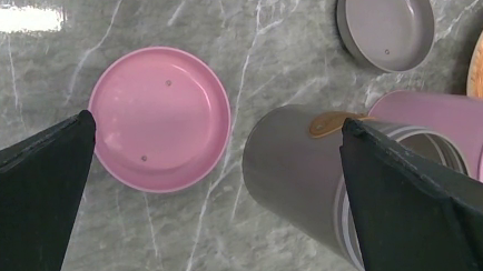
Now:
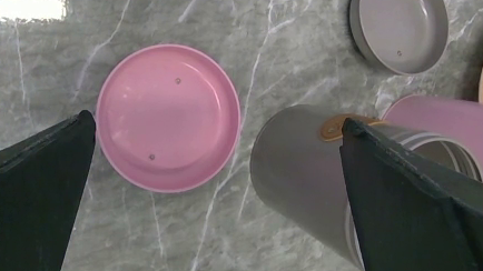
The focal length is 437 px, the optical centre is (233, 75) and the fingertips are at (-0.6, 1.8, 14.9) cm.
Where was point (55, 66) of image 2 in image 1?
[46, 70]
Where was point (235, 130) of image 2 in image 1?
[226, 130]
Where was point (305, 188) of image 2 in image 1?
[295, 185]
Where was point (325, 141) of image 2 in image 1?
[314, 138]
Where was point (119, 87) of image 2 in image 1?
[111, 90]
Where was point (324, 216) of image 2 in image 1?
[317, 214]
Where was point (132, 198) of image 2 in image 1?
[125, 199]
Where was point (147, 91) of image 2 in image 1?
[138, 94]
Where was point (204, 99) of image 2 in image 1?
[194, 100]
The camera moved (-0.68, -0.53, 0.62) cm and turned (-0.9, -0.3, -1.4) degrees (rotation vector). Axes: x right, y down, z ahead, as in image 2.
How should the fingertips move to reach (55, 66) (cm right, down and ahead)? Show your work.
In image 1: (46, 70)
Lens distortion: small
With the camera's turn undone = (46, 70) rotated by (0.9, 0.3, 1.4) degrees = (49, 59)
Shift in y = 59 − 66 = -7 px, too small to triangulate
Depth ≈ 32.2 cm
Right of the camera = (x − centre x) × depth / focal length = (55 − 233) × 32.2 / 437 = -13.1 cm
Down from the camera = (y − centre y) × depth / focal length = (66 − 75) × 32.2 / 437 = -0.7 cm
Offset = (right, down, depth) − fingertips = (-13.1, -0.7, 32.2) − (-0.6, 1.8, 14.9) = (-12.5, -2.5, 17.3) cm
Between the fingers? no
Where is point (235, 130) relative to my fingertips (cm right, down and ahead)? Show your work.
In image 1: (226, 130)
Lens distortion: small
With the camera's turn undone = (226, 130) rotated by (0.9, 0.3, 1.4) degrees = (227, 123)
Shift in x = 227 − 235 = -8 px, too small to triangulate
Depth ≈ 35.2 cm
Right of the camera = (x − centre x) × depth / focal length = (235 − 233) × 35.2 / 437 = 0.2 cm
Down from the camera = (y − centre y) × depth / focal length = (130 − 75) × 35.2 / 437 = 4.4 cm
Offset = (right, down, depth) − fingertips = (0.2, 4.4, 35.2) − (-0.6, 1.8, 14.9) = (0.8, 2.6, 20.3) cm
Between the fingers? no
